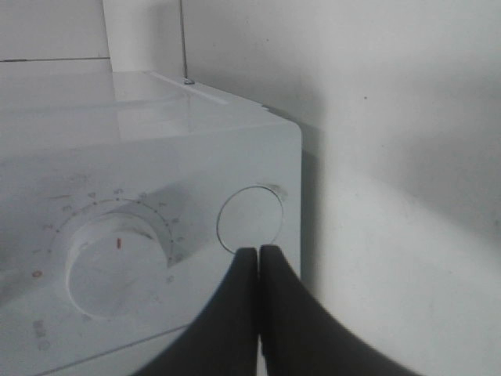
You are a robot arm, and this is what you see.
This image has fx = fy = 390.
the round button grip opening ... 0.034 m
